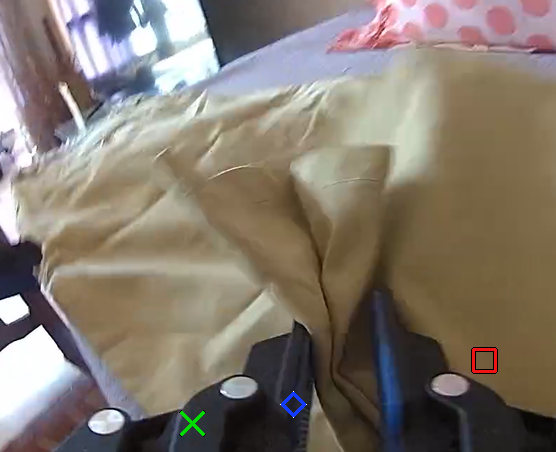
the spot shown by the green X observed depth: 72 mm
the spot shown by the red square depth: 119 mm
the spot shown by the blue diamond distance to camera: 82 mm
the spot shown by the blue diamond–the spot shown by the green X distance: 21 mm
